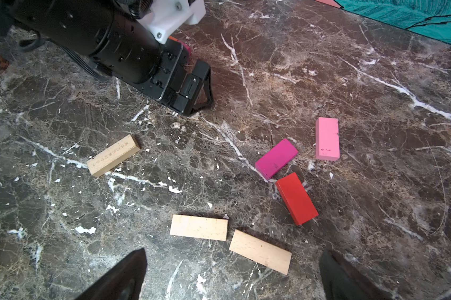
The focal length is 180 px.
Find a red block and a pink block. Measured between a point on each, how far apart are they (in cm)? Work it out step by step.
Red block: pixel (300, 205), depth: about 23.8 cm
Pink block: pixel (278, 156), depth: about 26.1 cm
Gap across the image: about 6.4 cm
Depth gap = 26.1 - 23.8 = 2.3 cm
Straight-line distance = sqrt(gap across the image^2 + depth gap^2) = sqrt(6.4^2 + 2.3^2) = 6.8 cm
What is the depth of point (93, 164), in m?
0.27
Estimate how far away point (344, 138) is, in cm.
28.0
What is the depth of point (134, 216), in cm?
25.8
